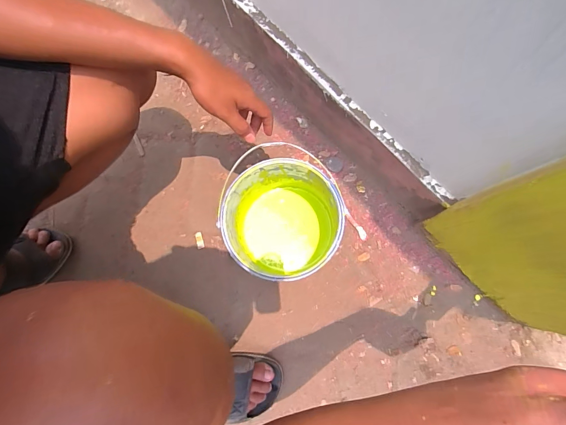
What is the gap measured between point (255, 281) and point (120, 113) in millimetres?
386

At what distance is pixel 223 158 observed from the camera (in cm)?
71.8

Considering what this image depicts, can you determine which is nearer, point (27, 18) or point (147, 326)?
point (147, 326)

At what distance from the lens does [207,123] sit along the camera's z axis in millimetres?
733

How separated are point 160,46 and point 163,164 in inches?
14.55

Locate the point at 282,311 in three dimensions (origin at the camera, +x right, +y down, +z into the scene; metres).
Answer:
(-0.001, 0.193, 0.662)

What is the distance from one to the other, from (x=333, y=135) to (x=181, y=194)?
0.336 meters

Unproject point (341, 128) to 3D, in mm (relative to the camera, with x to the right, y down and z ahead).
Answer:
(110, -158, 644)

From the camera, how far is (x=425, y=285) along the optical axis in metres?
0.654

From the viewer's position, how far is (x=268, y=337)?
65.4 cm

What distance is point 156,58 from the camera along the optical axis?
39.4cm

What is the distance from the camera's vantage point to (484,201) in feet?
1.416

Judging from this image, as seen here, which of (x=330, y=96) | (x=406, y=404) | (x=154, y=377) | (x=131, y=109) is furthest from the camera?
(x=330, y=96)

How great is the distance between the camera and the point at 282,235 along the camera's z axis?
0.669 m

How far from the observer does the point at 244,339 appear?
653 mm

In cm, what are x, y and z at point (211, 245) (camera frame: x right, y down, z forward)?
(-14.5, 6.7, 68.9)

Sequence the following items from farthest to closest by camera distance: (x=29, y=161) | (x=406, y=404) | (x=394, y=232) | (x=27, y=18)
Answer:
(x=394, y=232) > (x=29, y=161) > (x=27, y=18) > (x=406, y=404)

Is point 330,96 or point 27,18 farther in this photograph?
point 330,96

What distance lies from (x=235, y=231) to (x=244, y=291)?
6.15 inches

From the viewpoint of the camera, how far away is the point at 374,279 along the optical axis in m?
0.659

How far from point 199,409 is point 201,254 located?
51.8 centimetres

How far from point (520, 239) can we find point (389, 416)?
0.945ft

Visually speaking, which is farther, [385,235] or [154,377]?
[385,235]
